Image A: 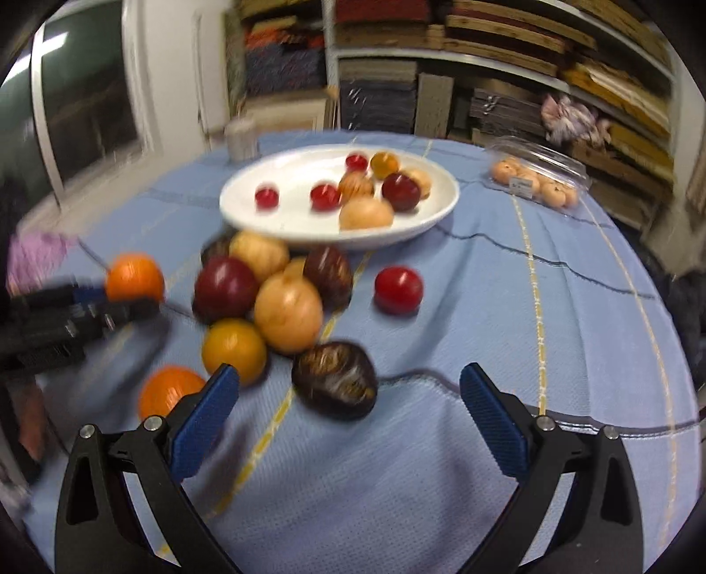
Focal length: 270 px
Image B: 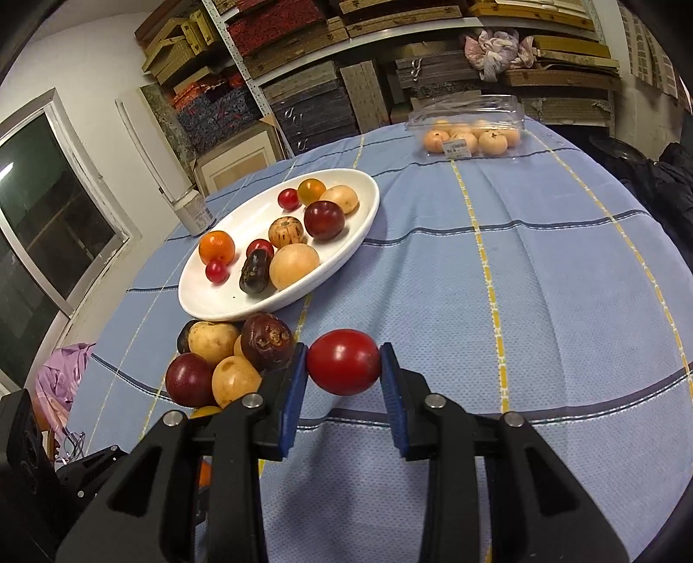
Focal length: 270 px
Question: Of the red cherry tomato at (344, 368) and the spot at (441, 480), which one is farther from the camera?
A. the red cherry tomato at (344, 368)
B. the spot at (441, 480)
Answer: A.

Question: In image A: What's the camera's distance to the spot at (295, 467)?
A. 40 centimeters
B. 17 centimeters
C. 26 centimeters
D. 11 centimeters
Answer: D.

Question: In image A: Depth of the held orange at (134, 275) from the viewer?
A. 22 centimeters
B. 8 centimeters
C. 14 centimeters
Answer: C.

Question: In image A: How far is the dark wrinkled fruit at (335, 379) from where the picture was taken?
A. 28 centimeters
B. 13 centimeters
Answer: B.

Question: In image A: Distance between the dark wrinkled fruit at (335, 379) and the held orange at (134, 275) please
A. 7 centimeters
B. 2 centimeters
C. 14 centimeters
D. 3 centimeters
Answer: C.

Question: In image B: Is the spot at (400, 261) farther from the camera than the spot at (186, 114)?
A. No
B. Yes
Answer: A.

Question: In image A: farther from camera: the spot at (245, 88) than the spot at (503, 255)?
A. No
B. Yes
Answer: B.

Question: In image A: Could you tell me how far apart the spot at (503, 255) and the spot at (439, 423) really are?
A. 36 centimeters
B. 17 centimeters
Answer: B.

